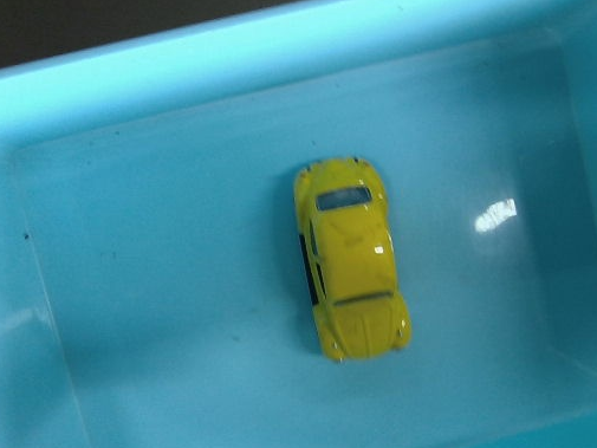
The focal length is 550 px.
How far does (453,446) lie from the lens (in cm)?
30.3

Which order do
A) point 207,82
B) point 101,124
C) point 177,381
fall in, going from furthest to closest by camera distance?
1. point 177,381
2. point 101,124
3. point 207,82

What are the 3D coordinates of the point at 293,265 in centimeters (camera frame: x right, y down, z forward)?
(-0.3, 2.2, 29.1)

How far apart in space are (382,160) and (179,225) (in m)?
0.113

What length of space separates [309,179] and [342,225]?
3.4cm

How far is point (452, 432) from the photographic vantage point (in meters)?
0.302

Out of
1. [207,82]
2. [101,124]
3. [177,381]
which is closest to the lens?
[207,82]

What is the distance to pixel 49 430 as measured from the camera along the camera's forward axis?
26.0 centimetres

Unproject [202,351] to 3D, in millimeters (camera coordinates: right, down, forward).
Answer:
(-51, 68, 292)

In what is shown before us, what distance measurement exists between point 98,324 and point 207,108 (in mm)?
128

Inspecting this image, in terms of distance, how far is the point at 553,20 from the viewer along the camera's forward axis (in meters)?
0.281

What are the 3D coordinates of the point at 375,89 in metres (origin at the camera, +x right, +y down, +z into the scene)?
(0.040, -0.071, 0.286)

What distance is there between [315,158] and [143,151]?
8.9cm

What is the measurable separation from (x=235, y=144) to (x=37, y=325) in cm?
13.5

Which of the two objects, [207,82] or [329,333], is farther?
[329,333]

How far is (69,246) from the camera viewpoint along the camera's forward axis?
285 millimetres

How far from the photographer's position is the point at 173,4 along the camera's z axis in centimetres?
28.0

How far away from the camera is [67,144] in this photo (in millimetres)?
281

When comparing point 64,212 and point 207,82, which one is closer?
point 207,82

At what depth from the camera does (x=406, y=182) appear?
29.1 centimetres

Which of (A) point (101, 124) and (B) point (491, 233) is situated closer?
(A) point (101, 124)

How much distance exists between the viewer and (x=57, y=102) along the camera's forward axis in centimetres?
21.1

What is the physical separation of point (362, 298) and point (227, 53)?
131 mm
